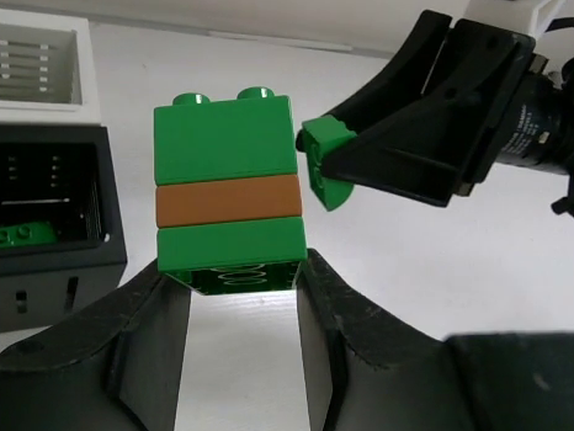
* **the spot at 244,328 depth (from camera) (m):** 0.457
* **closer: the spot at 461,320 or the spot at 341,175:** spot at 341,175
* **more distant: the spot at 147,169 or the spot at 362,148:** spot at 147,169
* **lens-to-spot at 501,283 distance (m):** 0.639
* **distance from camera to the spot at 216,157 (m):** 0.104
